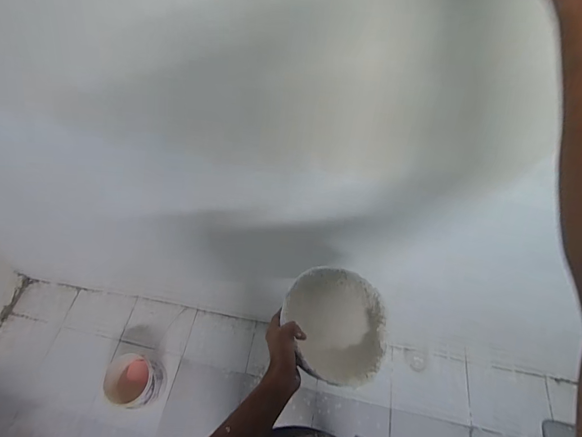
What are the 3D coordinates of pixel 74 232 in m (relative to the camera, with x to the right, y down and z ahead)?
(-1.026, 0.067, 1.518)

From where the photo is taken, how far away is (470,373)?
4.358ft

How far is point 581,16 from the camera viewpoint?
0.185 meters

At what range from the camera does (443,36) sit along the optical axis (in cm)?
34.4

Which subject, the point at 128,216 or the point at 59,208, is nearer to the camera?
the point at 59,208

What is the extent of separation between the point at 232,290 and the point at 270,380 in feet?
3.357

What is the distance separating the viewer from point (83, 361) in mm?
1378

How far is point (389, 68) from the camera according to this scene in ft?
1.285

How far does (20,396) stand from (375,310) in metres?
1.515

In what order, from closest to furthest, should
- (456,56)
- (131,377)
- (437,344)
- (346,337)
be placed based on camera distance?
1. (456,56)
2. (346,337)
3. (131,377)
4. (437,344)

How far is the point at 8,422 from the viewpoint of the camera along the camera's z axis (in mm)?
1229

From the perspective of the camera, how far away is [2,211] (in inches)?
47.64

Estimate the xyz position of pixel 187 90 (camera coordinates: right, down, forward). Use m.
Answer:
(-0.446, -0.552, 1.404)

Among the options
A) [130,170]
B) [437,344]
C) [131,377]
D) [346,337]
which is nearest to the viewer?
[346,337]

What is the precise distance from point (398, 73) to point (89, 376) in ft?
5.228

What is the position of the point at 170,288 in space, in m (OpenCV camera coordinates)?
(-0.556, 0.321, 1.494)

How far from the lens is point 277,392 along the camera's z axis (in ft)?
1.589

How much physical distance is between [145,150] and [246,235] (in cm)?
68.0

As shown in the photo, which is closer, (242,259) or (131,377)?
(131,377)

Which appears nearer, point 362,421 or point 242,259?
point 362,421

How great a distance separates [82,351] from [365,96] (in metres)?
1.567

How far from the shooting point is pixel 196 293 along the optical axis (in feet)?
4.883

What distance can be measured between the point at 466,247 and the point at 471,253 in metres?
0.029
